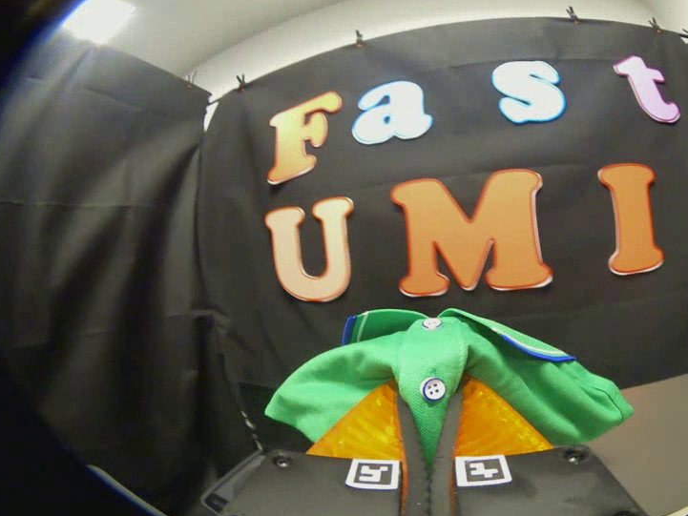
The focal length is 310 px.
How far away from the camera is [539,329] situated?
0.626 m

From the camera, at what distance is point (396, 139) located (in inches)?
33.09

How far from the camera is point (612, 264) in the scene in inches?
21.36

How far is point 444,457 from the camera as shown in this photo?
2.90 inches

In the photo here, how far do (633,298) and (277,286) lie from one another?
102.7 centimetres

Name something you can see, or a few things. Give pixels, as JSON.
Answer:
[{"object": "plain white wall", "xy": [421, 1]}, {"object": "green shirt", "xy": [369, 363]}, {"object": "flat grey-brown panel", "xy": [683, 445]}]

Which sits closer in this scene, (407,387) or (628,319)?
(407,387)

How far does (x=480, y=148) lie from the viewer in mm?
711

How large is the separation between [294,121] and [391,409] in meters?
1.154

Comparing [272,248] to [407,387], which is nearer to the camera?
[407,387]

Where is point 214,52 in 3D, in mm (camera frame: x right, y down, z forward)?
(-1654, -2435, 2471)

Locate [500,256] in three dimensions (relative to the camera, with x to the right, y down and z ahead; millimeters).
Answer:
(366, -4, 673)

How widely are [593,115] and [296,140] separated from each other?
37.32 inches

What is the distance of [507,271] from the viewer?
0.664 m

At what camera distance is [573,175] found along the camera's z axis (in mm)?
591

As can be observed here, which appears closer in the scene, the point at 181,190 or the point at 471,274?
the point at 471,274

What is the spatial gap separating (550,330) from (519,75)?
2.804 feet

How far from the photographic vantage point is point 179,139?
3.729 ft
